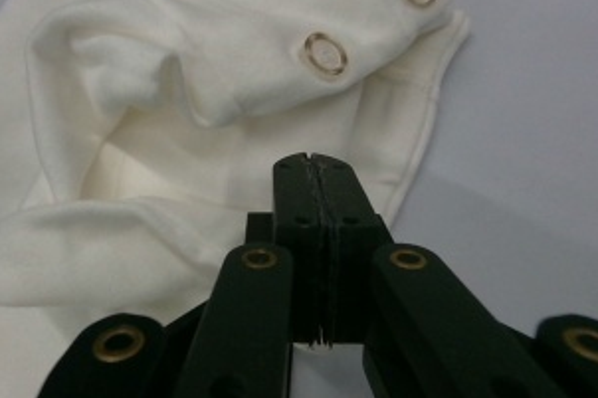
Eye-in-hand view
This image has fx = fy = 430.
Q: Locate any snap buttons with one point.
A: column 325, row 52
